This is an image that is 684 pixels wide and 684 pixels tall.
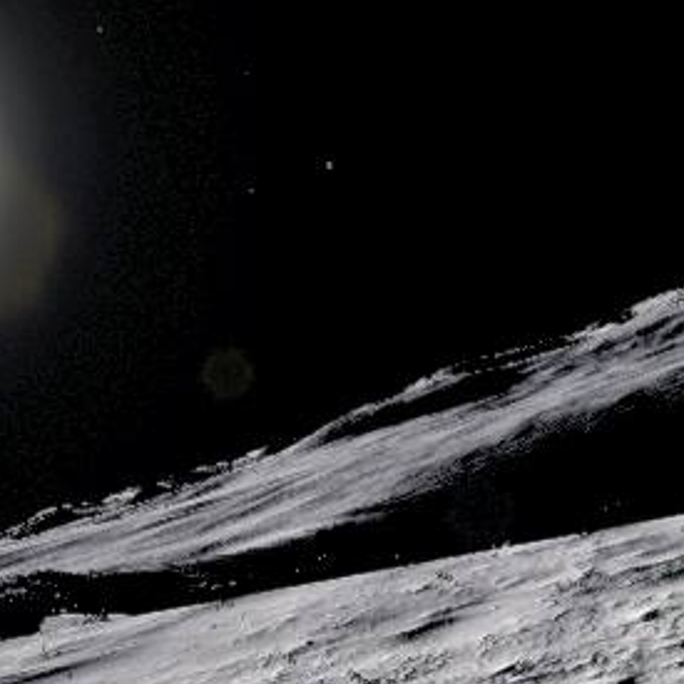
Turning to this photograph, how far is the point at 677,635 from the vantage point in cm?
220

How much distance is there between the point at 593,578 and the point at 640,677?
1.78m

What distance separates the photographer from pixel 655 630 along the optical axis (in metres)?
2.32

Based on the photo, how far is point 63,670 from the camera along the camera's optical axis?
4.80 meters

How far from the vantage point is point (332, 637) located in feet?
12.5

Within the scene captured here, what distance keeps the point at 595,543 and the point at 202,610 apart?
9.82 ft

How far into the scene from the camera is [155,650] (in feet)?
15.4

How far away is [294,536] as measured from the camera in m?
67.4

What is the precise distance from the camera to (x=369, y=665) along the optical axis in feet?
9.48

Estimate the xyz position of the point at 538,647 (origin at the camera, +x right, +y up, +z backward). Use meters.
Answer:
(0.63, -1.01, -2.48)

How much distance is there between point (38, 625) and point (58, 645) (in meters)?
9.43

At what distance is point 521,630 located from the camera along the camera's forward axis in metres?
2.82

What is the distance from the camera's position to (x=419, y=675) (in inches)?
99.0

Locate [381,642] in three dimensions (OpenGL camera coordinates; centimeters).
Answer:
(17, -133, -331)

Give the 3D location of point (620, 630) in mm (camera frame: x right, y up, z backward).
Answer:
(880, -934, -2430)
